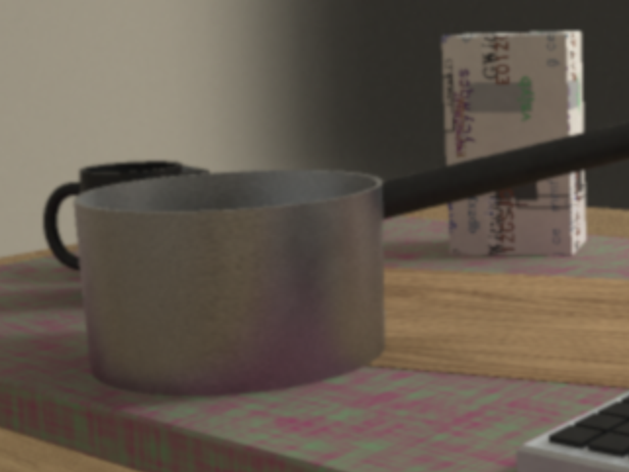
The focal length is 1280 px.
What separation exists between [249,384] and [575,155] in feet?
0.739

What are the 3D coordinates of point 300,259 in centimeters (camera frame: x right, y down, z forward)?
(-0.7, 1.2, 66.6)

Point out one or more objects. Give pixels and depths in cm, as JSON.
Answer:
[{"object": "box", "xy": [508, 114], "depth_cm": 97.9}, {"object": "pot", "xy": [275, 263], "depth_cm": 66.2}]

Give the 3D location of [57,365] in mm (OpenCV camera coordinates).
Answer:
(-143, 72, 756)

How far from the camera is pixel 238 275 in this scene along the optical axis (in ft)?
2.162

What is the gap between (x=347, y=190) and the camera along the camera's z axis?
0.784 meters

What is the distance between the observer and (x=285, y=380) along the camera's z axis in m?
0.674

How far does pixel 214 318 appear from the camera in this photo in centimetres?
66.3

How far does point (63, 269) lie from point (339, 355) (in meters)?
0.420

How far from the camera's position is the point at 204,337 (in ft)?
2.183

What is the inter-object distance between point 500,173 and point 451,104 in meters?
0.275

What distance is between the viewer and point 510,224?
0.993 meters

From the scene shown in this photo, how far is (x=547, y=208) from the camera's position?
980 millimetres

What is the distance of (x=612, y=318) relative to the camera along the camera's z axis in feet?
2.543
